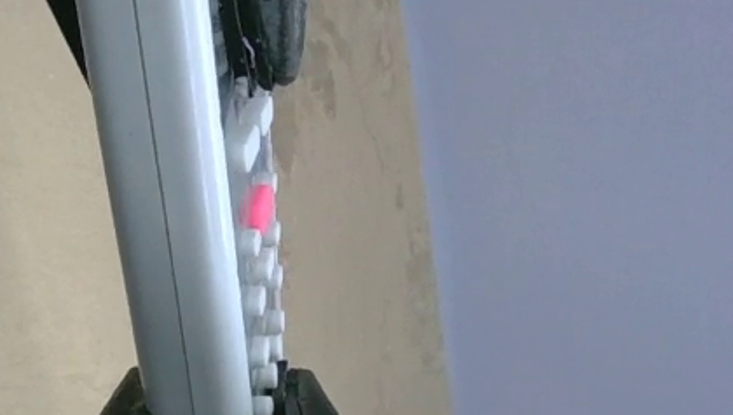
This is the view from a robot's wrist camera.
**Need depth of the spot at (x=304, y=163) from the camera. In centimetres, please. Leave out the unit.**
53.5

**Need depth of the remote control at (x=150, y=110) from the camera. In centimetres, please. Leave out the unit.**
8.8

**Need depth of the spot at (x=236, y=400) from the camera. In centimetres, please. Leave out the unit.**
10.3

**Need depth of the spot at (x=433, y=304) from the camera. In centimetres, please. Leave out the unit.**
79.1

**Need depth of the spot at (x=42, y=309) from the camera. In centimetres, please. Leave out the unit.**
30.5

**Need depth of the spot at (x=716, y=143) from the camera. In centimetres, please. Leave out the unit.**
69.7

